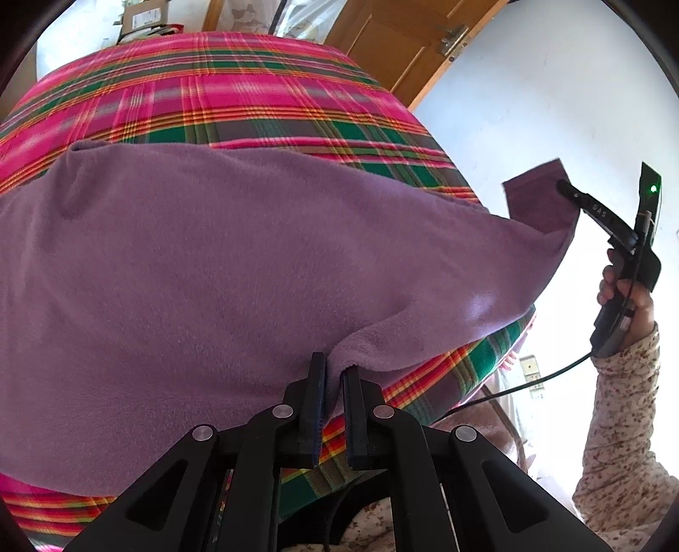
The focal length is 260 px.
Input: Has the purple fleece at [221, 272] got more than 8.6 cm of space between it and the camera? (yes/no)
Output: yes
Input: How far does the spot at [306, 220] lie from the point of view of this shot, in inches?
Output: 6.3 in
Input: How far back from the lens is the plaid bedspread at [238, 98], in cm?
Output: 25.5 cm
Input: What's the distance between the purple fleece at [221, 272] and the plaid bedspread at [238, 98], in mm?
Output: 280 mm
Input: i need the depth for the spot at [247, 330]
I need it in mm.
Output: 127 mm
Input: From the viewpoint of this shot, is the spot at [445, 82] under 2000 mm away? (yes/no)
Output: yes
